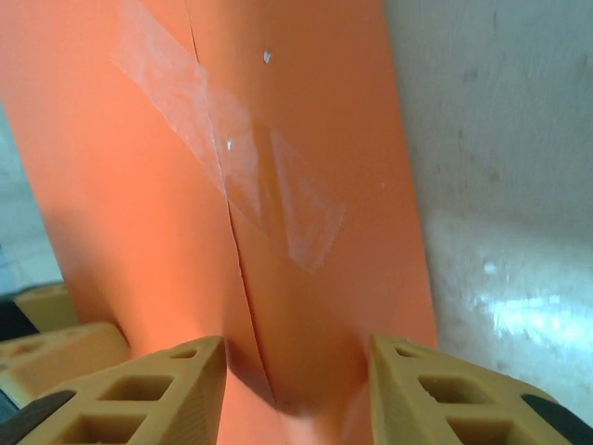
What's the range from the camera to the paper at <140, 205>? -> 106 mm
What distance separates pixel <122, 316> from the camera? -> 141 mm
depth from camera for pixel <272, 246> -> 80 mm
